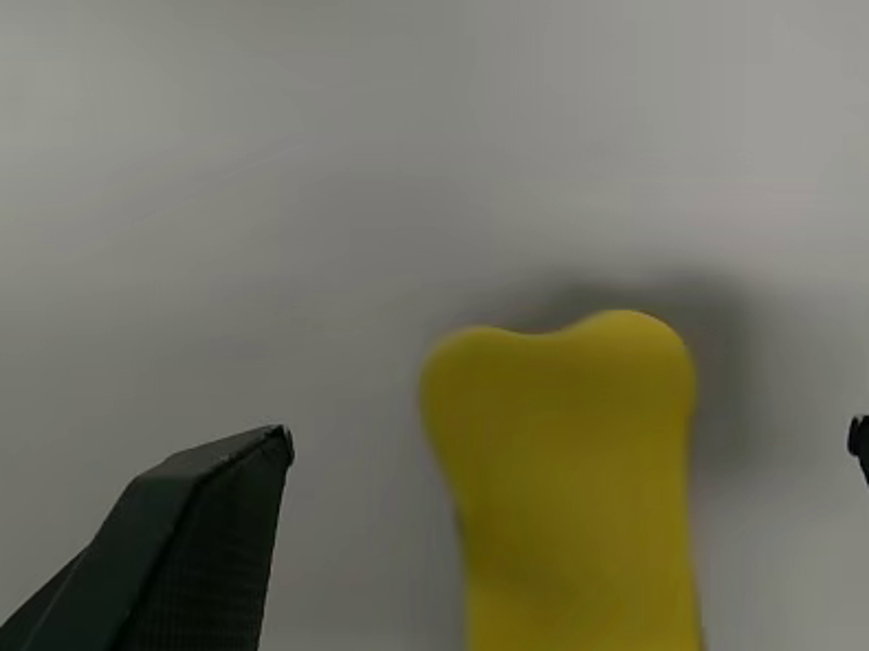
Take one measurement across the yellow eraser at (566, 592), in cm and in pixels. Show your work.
True span ≈ 3.0 cm
Edge pixels: (469, 603), (692, 579)
Span in the image = √((692 - 469)² + (603 - 579)²) = 224 px
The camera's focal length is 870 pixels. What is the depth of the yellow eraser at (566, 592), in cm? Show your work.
Depth = focal length · true span / span in the image = 870 · 3.0 / 224 = 11.7 cm
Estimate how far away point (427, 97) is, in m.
0.128
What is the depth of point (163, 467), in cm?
8.2
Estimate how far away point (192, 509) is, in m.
0.074
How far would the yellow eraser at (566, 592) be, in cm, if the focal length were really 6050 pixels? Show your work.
Depth = focal length · true span / span in the image = 6050 · 3.0 / 224 = 81.0 cm
